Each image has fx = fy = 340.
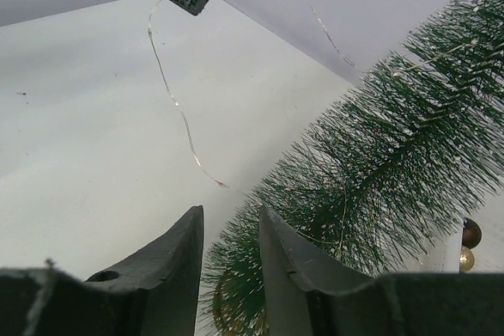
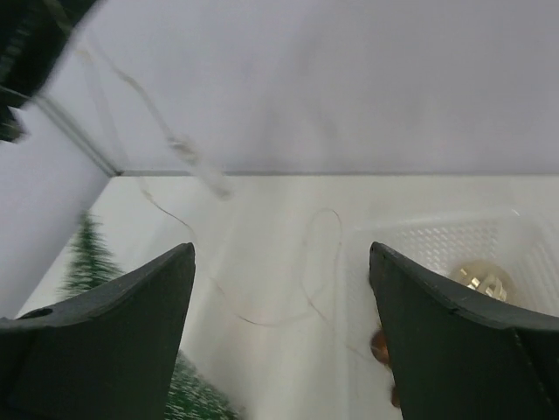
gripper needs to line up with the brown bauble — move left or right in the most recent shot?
Right.
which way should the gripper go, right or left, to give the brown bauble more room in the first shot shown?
Left.
